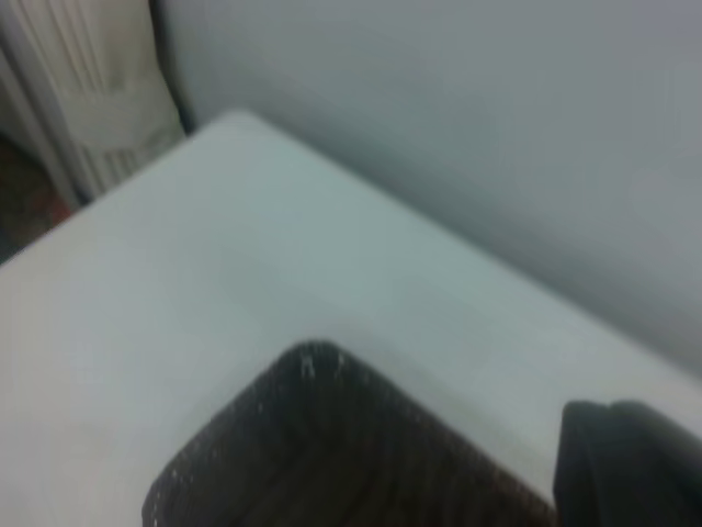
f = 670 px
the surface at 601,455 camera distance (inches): 3.8
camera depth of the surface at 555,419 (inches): 23.1
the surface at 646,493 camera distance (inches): 3.2
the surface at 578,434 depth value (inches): 4.2
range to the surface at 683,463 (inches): 3.7
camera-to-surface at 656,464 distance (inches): 3.8
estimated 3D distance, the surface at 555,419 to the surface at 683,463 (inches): 20.6
